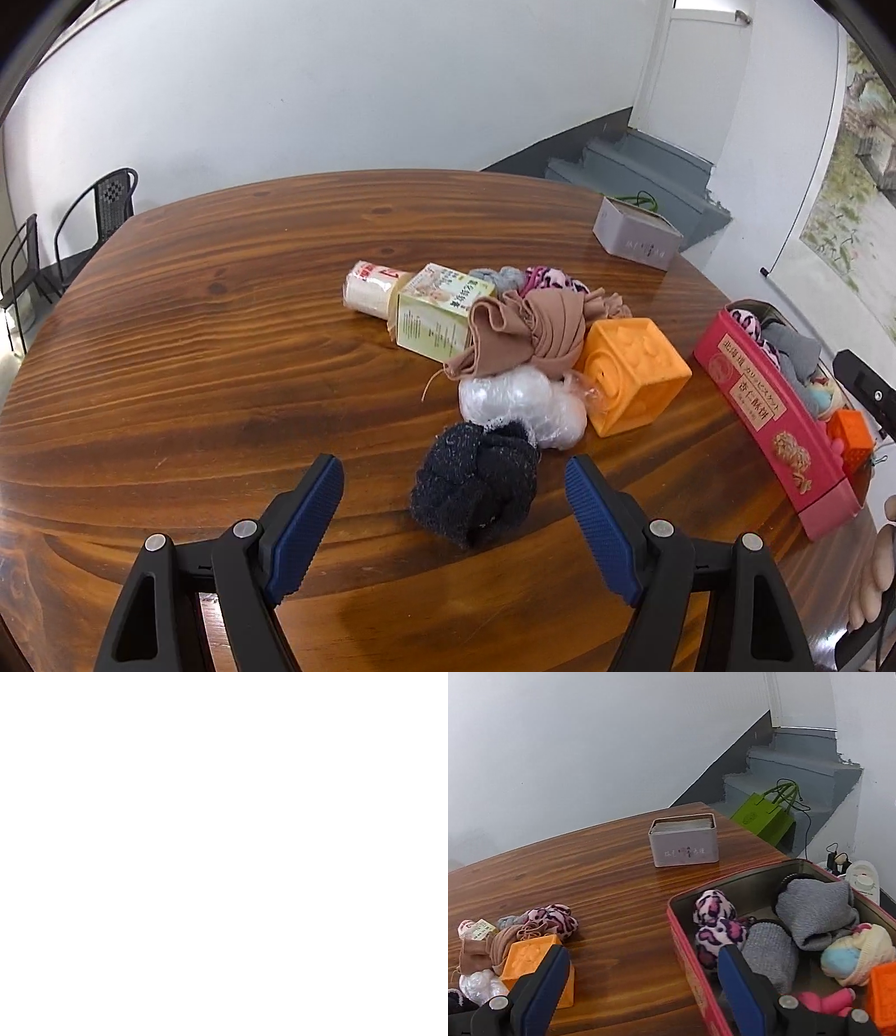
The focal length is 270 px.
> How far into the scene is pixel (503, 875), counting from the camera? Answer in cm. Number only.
52.1
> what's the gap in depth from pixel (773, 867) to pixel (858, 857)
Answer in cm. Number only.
89.1
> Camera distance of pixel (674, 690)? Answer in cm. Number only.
159.5
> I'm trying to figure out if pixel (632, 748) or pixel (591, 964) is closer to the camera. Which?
pixel (591, 964)
